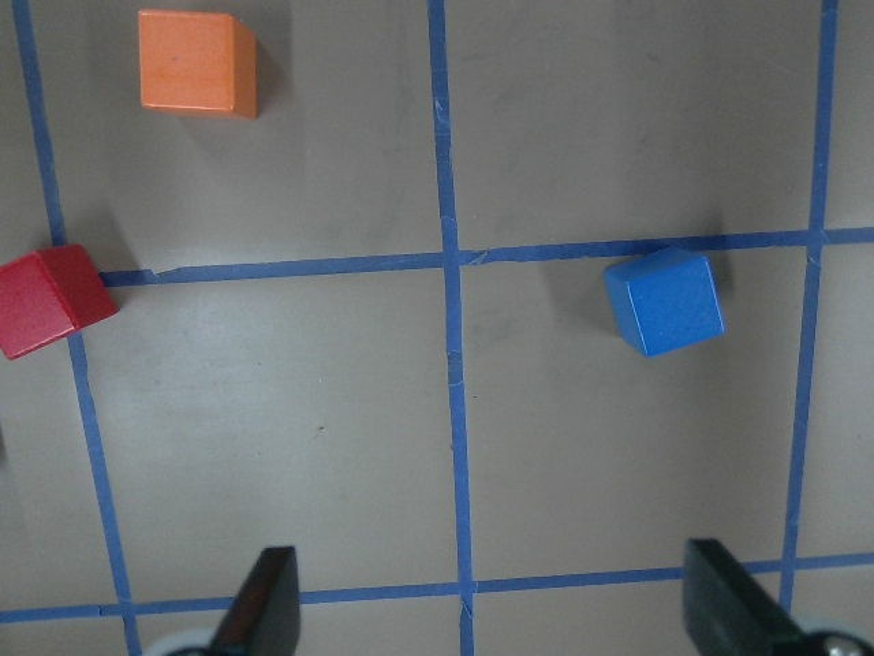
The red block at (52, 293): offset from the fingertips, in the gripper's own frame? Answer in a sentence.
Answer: The gripper should go 23.0 centimeters to the left, 5.5 centimeters up and 20.2 centimeters forward.
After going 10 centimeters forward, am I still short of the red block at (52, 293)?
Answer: yes
